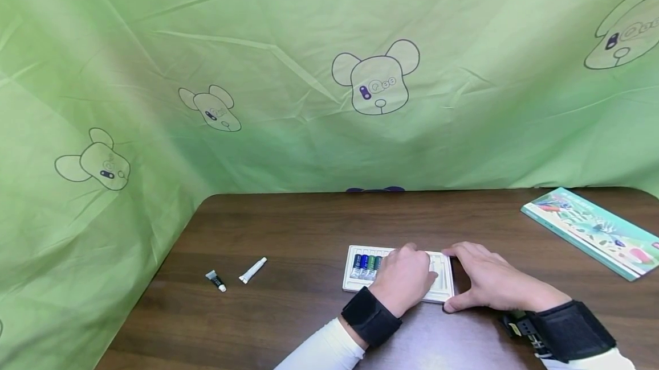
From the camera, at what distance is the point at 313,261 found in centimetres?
53.9

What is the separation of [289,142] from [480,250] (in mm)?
400

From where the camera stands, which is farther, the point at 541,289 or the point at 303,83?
the point at 303,83

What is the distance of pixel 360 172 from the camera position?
0.579 meters

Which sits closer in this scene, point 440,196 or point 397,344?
point 397,344

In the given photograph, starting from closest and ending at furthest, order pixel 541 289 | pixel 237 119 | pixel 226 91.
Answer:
pixel 541 289
pixel 226 91
pixel 237 119

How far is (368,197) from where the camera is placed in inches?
25.48

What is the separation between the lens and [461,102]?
1.318 ft

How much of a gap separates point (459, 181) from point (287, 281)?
0.427 metres

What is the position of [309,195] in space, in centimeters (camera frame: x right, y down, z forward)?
(-5.2, 3.2, 68.8)

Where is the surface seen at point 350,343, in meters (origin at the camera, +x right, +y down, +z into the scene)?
(0.026, 0.230, 0.342)

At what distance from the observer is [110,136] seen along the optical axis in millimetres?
479

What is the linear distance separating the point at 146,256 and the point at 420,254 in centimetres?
53.0

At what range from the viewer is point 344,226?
590 millimetres

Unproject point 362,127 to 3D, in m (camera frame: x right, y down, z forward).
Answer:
(0.057, -0.113, 0.468)

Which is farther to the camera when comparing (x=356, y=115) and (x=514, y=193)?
(x=514, y=193)

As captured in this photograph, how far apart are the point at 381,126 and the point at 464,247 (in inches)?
10.48

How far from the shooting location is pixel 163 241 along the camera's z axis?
1.926 feet

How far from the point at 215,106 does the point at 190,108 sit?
2.37 inches

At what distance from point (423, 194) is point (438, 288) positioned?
247 mm

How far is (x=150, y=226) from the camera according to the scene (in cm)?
55.7

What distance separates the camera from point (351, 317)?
0.352m

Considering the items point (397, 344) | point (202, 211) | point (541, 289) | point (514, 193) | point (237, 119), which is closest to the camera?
point (541, 289)
